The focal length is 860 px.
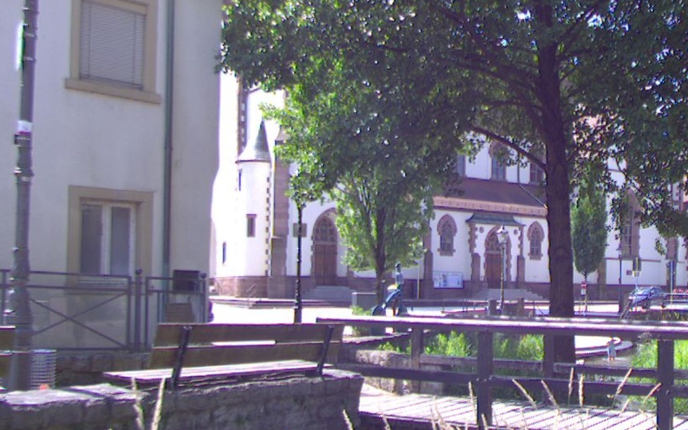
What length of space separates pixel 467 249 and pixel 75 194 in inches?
2022

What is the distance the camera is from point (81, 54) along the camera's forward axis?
13.6m

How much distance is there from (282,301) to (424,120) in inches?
1456

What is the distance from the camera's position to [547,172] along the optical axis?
1535 centimetres

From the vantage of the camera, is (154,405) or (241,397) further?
(241,397)

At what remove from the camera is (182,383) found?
650 centimetres

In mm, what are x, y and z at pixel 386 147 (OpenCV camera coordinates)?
(669, -964, 13059)

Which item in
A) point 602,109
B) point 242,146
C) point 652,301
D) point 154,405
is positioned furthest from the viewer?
point 242,146

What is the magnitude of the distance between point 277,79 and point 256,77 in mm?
610

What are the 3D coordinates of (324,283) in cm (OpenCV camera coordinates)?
(-113, 429, 5719)

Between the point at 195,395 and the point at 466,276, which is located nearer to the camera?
the point at 195,395

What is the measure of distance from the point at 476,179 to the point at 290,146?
172 ft

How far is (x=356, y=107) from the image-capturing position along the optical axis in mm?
11894

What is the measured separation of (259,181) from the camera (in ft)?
186

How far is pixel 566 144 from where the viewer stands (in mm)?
15940

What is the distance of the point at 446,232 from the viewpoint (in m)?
62.2

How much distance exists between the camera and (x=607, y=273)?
69.6 m

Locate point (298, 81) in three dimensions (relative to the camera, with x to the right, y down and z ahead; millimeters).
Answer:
(-808, -2463, 17208)

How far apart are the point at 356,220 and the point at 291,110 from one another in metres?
9.75

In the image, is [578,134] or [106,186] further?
[578,134]

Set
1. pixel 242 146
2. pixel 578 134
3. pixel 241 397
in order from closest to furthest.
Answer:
1. pixel 241 397
2. pixel 578 134
3. pixel 242 146

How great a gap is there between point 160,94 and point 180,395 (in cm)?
864

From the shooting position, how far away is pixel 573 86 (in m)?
15.6
